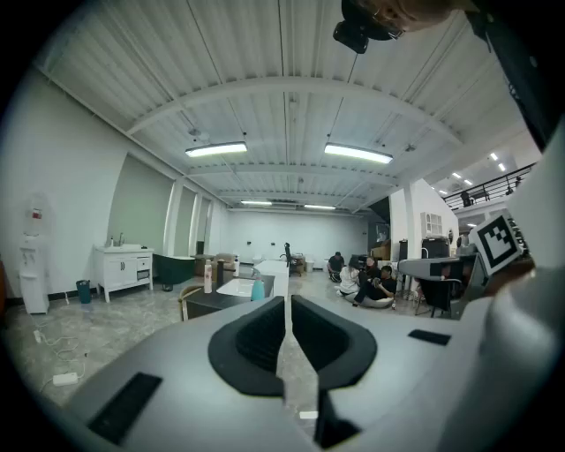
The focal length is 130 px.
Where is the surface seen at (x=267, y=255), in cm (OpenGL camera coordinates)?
(-58.9, -103.7, -480.5)

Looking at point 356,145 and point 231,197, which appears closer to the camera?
point 356,145

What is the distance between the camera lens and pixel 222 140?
2.030 m

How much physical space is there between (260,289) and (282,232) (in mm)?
4104

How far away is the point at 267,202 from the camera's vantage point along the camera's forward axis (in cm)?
467.6

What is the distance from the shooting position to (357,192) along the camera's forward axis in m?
3.844

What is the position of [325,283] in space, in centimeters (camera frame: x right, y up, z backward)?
(116.7, -159.9, -351.7)

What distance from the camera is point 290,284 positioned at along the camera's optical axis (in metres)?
3.415

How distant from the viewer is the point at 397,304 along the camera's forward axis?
1.912 metres

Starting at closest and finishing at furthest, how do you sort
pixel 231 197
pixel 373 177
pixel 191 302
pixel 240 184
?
pixel 191 302 < pixel 373 177 < pixel 240 184 < pixel 231 197

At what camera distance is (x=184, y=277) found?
8.465 feet

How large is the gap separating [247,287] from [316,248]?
13.310 feet

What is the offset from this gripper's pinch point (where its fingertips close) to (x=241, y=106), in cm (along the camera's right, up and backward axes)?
(-56.9, 165.4, -124.6)

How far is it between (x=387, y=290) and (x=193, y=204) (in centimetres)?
547.8

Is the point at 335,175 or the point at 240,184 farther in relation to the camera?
the point at 240,184

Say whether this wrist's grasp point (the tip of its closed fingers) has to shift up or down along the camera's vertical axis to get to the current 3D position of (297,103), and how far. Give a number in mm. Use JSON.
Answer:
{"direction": "up", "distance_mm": 1611}

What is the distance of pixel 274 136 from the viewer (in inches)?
77.10

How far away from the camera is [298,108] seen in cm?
138.3

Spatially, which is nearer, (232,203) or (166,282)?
(166,282)

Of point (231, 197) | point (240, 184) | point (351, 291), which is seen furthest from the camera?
point (231, 197)

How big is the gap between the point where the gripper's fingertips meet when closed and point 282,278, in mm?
2424

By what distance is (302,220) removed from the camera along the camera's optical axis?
4830 mm

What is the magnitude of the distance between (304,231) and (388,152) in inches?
138.40

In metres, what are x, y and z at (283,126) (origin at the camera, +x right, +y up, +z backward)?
(-0.003, 1.528, -1.738)

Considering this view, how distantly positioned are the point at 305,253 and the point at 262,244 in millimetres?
1591

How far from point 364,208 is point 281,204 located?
10.332 feet

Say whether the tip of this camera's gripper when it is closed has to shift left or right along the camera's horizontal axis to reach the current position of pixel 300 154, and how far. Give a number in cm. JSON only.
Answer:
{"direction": "right", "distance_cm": 31.9}
